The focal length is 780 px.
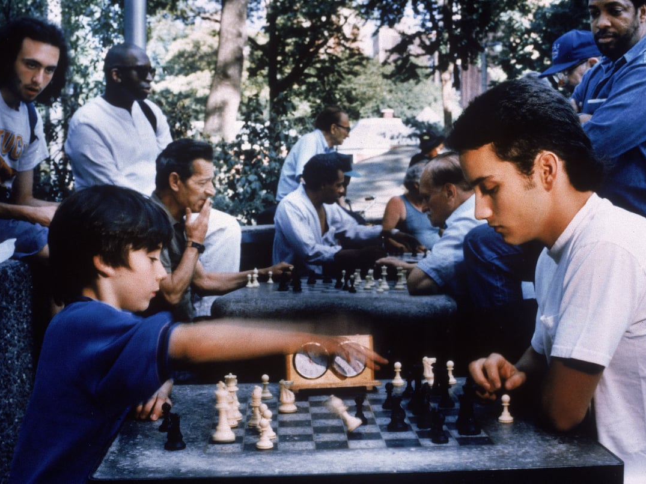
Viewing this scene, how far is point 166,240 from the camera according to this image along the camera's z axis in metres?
2.37

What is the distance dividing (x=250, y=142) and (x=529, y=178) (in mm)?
8397

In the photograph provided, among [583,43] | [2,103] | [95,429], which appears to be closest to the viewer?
[95,429]

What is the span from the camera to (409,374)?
8.61 ft

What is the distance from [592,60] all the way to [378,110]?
40944 millimetres

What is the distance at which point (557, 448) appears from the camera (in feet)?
6.09

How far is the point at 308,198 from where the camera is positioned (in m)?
6.46

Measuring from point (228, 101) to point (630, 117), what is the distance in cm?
991

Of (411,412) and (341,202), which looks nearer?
(411,412)

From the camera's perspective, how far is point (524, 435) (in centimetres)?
198

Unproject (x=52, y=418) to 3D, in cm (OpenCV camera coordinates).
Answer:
(-70, 46, 204)

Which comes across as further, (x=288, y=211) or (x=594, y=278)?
(x=288, y=211)

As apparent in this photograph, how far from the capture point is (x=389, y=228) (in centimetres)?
770

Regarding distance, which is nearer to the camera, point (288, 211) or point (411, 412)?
point (411, 412)

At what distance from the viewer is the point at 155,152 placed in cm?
541

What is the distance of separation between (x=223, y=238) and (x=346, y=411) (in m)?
3.28

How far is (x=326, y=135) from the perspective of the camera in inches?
338

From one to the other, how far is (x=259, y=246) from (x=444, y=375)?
514 cm

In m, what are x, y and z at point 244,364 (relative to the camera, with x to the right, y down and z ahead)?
(-0.47, 0.75, 4.74)

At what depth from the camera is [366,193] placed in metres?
22.1

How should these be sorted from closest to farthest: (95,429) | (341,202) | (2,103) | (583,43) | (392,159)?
(95,429) < (2,103) < (583,43) < (341,202) < (392,159)

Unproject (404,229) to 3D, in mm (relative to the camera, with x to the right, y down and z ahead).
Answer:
(808, -129, 7753)

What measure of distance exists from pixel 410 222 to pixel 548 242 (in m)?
5.55
